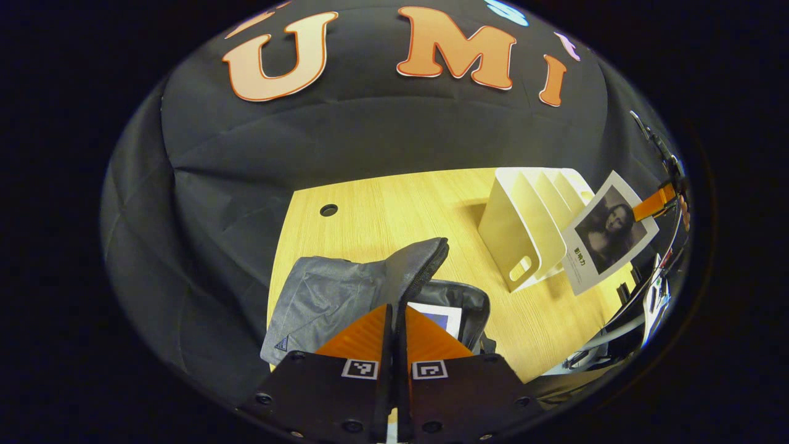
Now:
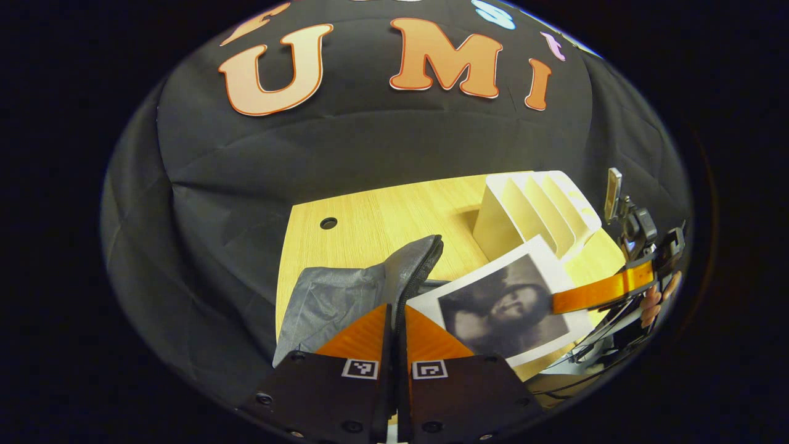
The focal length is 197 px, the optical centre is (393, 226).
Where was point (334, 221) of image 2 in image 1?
[335, 208]
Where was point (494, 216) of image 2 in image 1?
[501, 211]
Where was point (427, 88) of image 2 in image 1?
[436, 75]
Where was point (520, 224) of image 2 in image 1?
[528, 221]
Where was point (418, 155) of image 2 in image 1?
[425, 144]
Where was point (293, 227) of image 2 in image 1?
[292, 213]
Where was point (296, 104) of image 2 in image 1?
[298, 89]
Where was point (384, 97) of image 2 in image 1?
[391, 84]
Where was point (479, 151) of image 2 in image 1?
[489, 143]
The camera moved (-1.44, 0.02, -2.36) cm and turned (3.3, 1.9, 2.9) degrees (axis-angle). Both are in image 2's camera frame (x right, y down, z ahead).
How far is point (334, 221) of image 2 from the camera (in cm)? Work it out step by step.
Same point in image 1: (335, 208)
Lens distortion: small
With the camera's turn undone = (335, 208) rotated by (-3.3, -1.9, -2.9) degrees = (327, 222)
Parallax in x = 327 − 334 = -7 px, too small to triangulate
Estimated depth ≈ 61.3 cm
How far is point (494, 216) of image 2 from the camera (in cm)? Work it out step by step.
Same point in image 1: (501, 211)
Lens distortion: too large to triangulate
Estimated depth ≈ 42.2 cm
